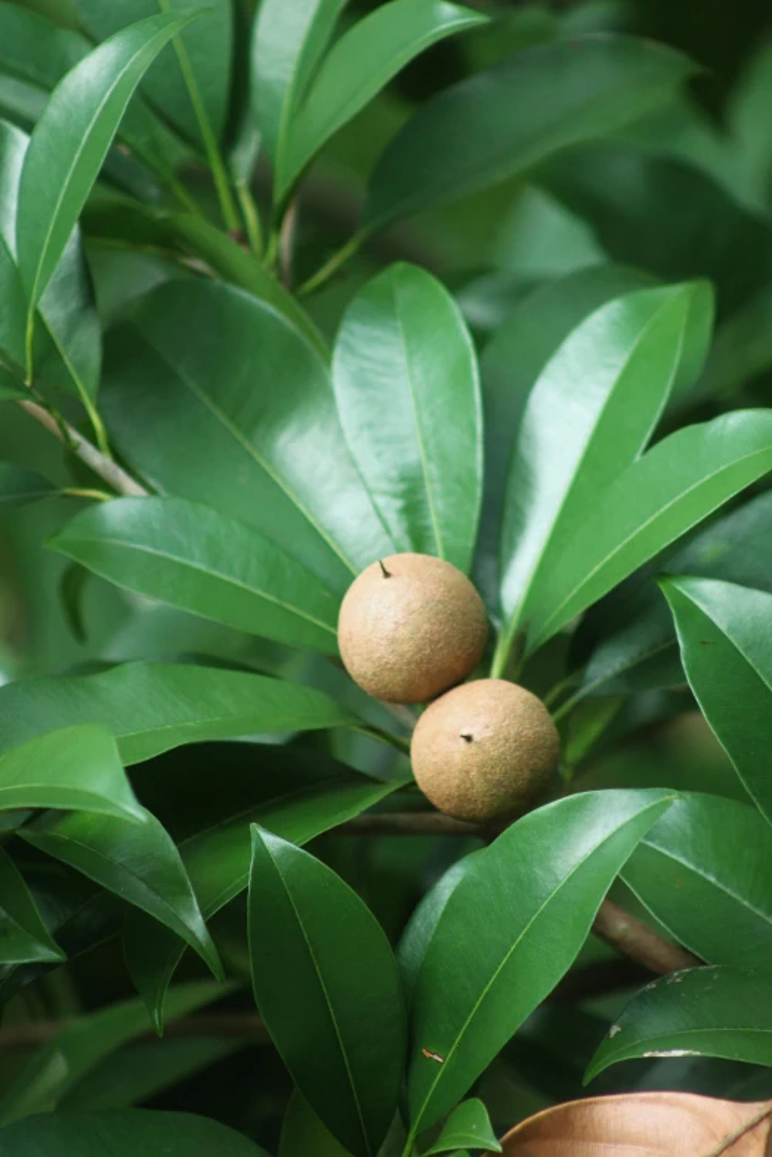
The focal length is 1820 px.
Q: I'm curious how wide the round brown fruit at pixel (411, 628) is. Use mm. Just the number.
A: 45
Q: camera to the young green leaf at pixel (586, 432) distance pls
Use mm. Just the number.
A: 588
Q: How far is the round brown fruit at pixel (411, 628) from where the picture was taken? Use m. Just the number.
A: 0.532
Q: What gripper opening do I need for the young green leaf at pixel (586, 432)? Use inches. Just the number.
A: 1.6
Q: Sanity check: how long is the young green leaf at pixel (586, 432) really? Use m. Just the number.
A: 0.131
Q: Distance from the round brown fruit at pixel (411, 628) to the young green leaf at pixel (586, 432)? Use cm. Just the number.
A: 10.1
